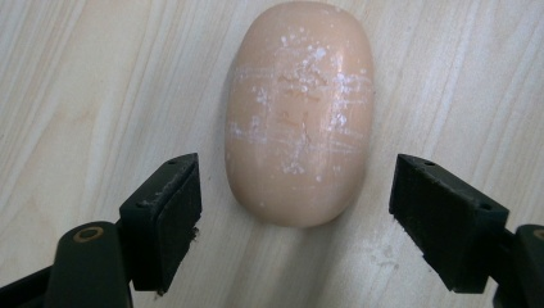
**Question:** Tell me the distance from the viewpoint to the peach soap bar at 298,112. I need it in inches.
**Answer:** 4.1 in

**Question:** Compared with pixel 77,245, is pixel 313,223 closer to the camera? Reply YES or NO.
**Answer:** NO

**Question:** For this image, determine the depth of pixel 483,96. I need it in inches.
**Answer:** 4.9 in

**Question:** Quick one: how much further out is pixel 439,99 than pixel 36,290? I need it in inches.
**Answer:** 2.7 in

